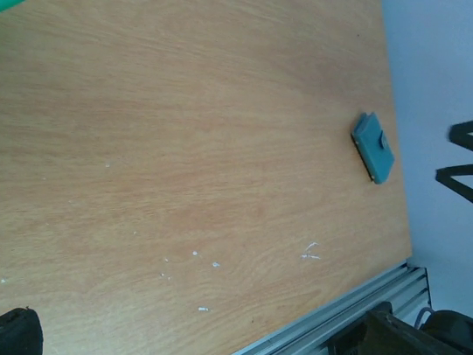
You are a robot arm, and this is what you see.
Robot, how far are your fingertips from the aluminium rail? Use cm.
around 39.7 cm

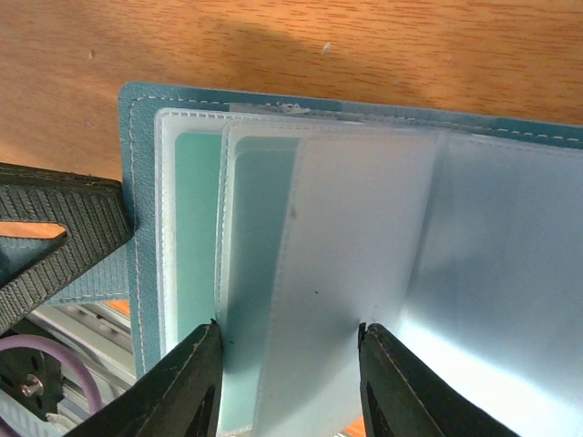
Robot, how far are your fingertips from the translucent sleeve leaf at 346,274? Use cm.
around 2.4 cm

